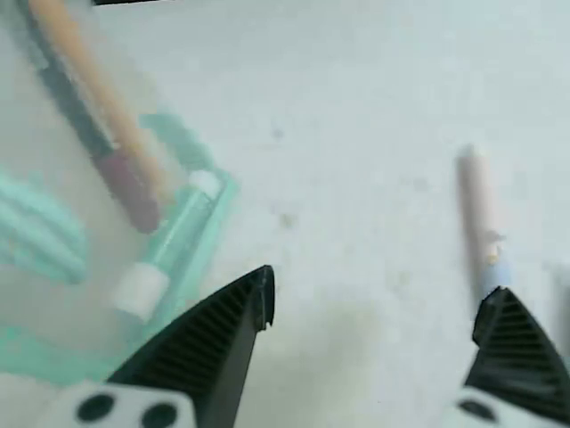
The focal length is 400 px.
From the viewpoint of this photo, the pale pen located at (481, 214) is 8.1 inches away.
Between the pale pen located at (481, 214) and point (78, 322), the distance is 8.2 inches.
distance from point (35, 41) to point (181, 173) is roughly 8.0 inches
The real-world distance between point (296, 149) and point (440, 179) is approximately 3.3 inches.
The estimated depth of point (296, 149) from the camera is 9.6 inches.
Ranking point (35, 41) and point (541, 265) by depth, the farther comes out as point (35, 41).
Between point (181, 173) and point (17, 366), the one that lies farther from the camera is point (181, 173).
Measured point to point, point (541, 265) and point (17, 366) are 9.9 inches apart.
